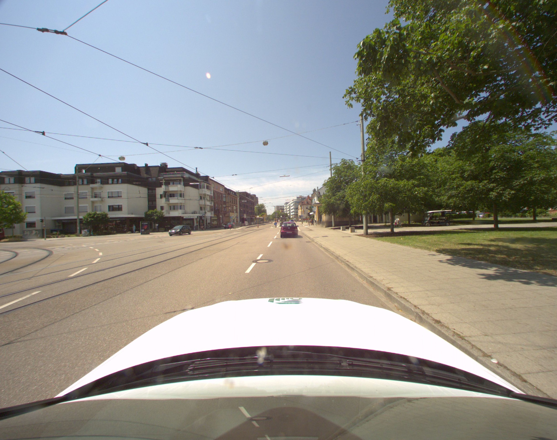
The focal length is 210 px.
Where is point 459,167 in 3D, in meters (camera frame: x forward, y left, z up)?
(17.89, -15.19, 4.34)

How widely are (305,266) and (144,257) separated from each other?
331 inches

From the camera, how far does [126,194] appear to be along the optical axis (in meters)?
42.5

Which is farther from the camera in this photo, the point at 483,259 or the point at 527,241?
the point at 527,241

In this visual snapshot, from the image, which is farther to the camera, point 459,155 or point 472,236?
point 472,236

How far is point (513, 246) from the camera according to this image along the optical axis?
7926 millimetres

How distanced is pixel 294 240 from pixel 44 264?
13586 mm

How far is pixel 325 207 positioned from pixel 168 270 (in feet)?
77.5

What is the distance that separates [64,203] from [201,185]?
88.0ft

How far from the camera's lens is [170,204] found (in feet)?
158

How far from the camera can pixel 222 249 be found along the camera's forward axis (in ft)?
40.5

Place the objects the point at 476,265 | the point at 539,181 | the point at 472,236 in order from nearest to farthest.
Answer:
the point at 476,265
the point at 472,236
the point at 539,181

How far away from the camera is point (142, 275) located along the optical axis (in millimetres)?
6664

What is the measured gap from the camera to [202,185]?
53.1m

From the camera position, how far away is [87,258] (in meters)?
10.8

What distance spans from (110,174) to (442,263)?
55014 millimetres

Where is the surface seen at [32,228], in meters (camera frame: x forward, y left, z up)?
(39.38, 47.17, -1.85)

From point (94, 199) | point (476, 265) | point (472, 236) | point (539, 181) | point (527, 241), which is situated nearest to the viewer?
point (476, 265)

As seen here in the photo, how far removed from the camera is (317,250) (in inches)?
420

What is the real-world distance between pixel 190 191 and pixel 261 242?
1557 inches

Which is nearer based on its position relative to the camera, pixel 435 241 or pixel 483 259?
pixel 483 259

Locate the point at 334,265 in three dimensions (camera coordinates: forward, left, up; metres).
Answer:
(7.11, -1.76, -1.56)

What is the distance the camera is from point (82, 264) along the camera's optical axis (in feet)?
30.2
